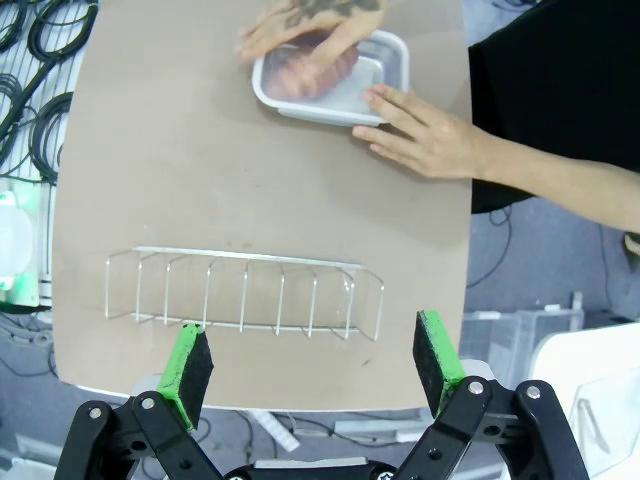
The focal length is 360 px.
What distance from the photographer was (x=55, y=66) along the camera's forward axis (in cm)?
51.4

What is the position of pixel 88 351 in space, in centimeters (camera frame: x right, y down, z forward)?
(-33.0, 14.7, 42.0)

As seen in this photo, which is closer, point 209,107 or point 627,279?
point 209,107

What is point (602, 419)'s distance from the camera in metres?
0.584

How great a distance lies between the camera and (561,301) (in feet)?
5.308

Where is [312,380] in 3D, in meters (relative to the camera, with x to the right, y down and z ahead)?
(-0.016, 0.181, 0.469)

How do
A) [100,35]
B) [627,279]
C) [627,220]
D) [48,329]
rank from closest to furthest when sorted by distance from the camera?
[627,220] → [100,35] → [48,329] → [627,279]

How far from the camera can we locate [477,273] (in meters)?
1.530

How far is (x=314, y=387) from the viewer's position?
46.9cm

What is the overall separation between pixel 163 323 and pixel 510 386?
1.612 metres

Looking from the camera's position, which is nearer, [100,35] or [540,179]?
[540,179]

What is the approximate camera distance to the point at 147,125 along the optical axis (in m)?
0.433

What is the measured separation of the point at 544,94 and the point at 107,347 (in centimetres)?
72.1

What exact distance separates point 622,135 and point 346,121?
1.216 ft

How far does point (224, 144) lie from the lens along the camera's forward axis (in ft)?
1.479

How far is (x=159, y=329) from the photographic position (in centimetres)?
43.7

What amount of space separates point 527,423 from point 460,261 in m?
0.448

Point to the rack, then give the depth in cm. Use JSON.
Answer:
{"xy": [245, 290], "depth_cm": 45.6}
